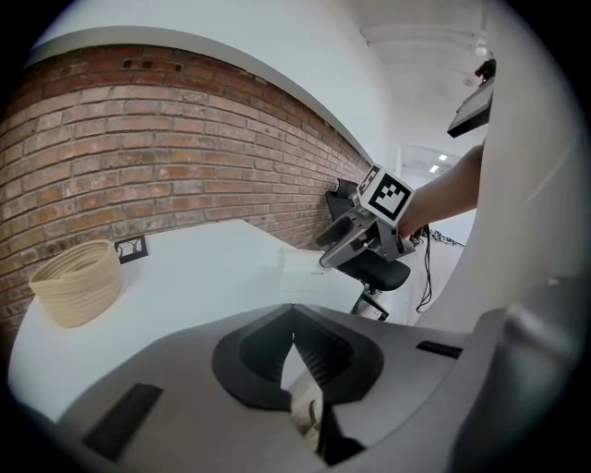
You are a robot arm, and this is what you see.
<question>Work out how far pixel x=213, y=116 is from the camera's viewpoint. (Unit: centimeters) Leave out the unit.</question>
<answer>38.8</answer>
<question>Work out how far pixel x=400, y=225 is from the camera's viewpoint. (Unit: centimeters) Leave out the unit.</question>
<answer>20.0</answer>
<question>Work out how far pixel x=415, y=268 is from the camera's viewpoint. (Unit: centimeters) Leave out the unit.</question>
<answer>199.2</answer>
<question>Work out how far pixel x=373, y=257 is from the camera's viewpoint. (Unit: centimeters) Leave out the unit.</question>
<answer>105.5</answer>
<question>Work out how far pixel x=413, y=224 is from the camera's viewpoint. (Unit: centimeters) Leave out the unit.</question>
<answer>19.0</answer>
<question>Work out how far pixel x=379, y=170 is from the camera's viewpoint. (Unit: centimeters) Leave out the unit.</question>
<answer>16.8</answer>
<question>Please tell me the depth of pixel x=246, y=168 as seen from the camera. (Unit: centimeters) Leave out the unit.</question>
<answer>58.2</answer>
